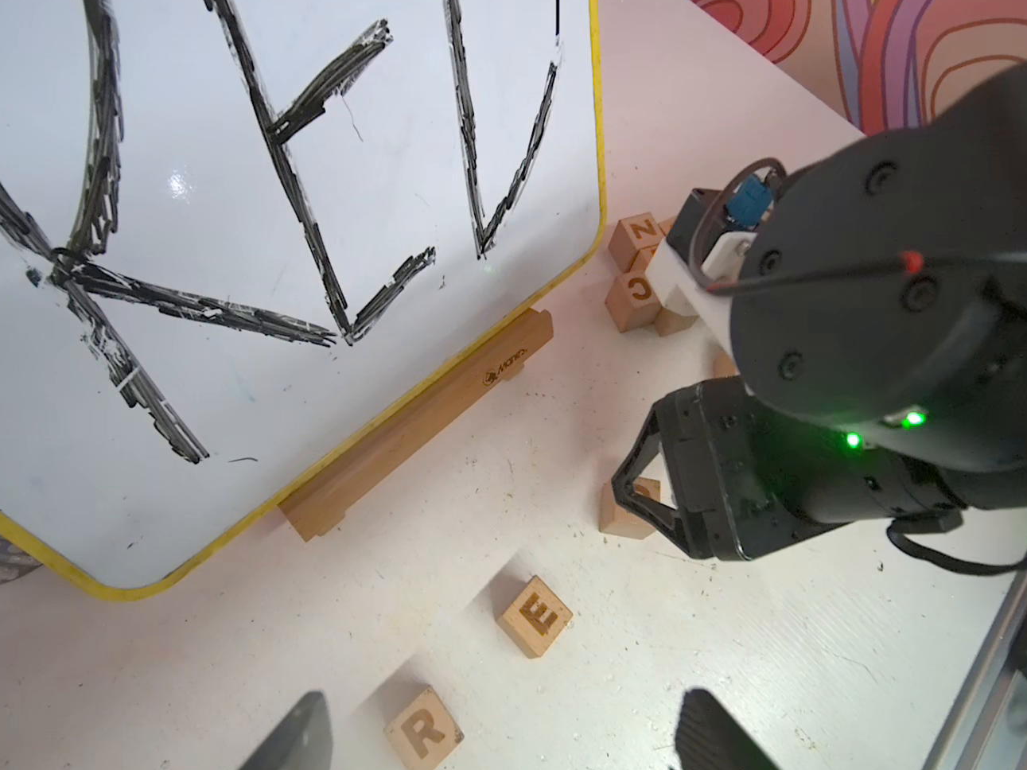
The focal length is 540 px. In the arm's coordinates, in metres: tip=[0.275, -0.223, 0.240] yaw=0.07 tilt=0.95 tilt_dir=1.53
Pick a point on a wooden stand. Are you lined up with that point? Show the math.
Wooden stand: at (314, 506)
Where the gripper would land if lowered straight down: (445, 714)
Error right in the image ≈ -0.073 m
Error up in the image ≈ 0.090 m
Image right, in the arm's axes = (cos(yaw), sin(yaw)) = (cos(0.07), sin(0.07)) = (0.998, 0.070)
Image up, in the arm's axes = (-sin(yaw), cos(yaw)) = (-0.070, 0.998)
Move = error right × image right + error up × image up = -0.073 × (0.998, 0.070) + 0.090 × (-0.070, 0.998) = (-0.079, 0.085) m
Target = tip + move = (0.275, -0.223) + (-0.079, 0.085) = (0.196, -0.138) m
Distance to move = √((-0.079)² + 0.085²) = 0.116 m
Lined up (within 0.02 m)? 0.116 ≥ 0.02, so no
